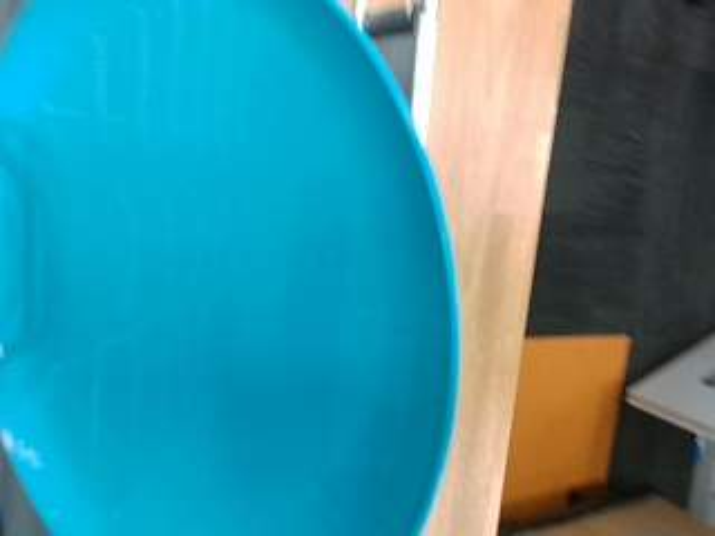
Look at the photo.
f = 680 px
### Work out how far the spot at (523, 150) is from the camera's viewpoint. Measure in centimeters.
It's about 37.5 centimeters away.

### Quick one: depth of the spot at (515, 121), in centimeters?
I'd say 36.8 centimeters.

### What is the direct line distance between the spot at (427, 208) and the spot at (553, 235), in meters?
Around 1.310 meters.

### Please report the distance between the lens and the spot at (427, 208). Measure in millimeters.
I'd say 125 millimeters.

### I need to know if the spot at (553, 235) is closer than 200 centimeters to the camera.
Yes.

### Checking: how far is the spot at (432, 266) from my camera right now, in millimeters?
The camera is 128 millimeters from the spot at (432, 266).

